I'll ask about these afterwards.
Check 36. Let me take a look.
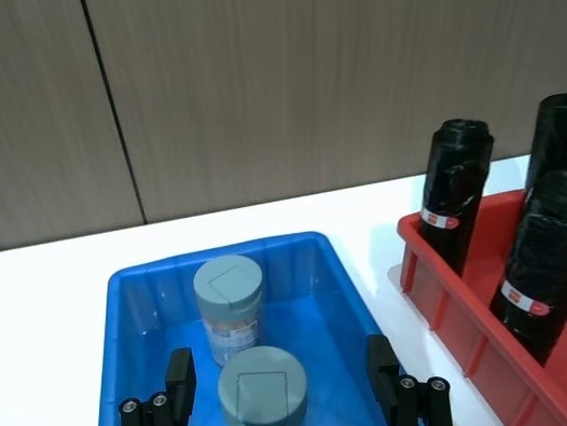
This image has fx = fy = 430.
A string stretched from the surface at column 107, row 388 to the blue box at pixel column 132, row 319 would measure 9.0cm.
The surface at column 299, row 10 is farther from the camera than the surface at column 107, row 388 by 17.7cm.
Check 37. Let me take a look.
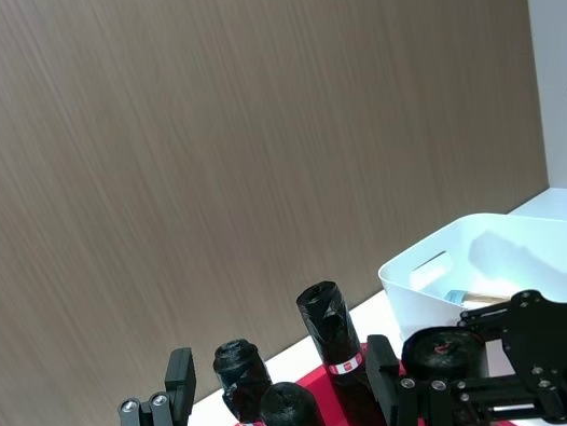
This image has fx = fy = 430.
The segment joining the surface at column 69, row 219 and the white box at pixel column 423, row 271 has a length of 43.5cm.
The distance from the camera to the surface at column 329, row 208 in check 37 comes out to 63.1cm.
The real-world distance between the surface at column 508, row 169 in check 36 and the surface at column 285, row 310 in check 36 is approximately 38.7cm.
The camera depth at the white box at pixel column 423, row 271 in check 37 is 55.4cm.
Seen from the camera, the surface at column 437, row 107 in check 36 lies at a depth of 52.3cm.
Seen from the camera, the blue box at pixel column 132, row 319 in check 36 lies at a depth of 32.5cm.
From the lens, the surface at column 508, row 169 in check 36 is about 57.6cm away.
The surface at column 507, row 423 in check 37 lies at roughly 33.2cm from the camera.
